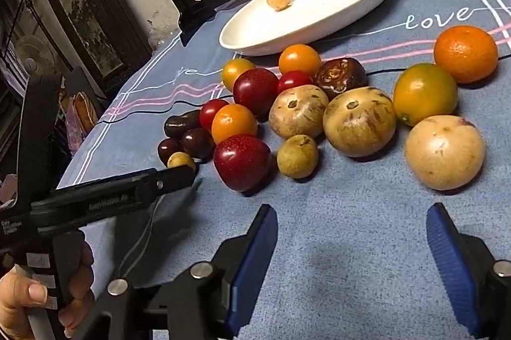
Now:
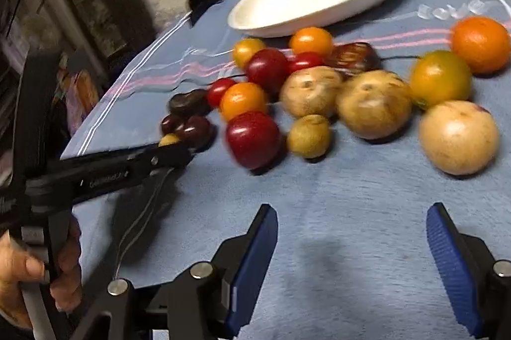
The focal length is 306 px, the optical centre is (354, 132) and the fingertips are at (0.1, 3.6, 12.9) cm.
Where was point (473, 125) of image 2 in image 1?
[457, 140]
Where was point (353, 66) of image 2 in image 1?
[340, 83]
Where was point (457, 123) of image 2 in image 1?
[440, 139]
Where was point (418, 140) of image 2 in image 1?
[404, 156]
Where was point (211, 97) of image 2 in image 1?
[203, 119]
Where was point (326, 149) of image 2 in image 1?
[314, 169]
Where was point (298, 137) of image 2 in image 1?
[285, 159]
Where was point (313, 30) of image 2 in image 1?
[300, 47]
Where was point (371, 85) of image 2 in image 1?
[355, 103]
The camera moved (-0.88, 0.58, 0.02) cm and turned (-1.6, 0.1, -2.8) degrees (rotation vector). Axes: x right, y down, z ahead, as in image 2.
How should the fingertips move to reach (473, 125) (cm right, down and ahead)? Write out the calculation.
Same point in image 1: (457, 140)
Lens distortion: too large to triangulate
Depth ~ 13.9 cm
Right of the camera ~ 5.8 cm
Down from the camera ~ -0.3 cm
From the fingertips = (right, down, depth) - fingertips = (5.8, -0.3, 13.9) - (0.1, 3.6, 12.9) = (5.7, -3.9, 1.0) cm
Would closing now pinch that exact spot? no
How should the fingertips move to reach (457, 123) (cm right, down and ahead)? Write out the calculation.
Same point in image 1: (440, 139)
Lens distortion: too large to triangulate
Depth ~ 14.2 cm
Right of the camera ~ 5.0 cm
Down from the camera ~ -0.4 cm
From the fingertips = (right, down, depth) - fingertips = (5.0, -0.4, 14.2) - (0.1, 3.6, 12.9) = (4.9, -4.0, 1.3) cm
Would closing now pinch that exact spot? no
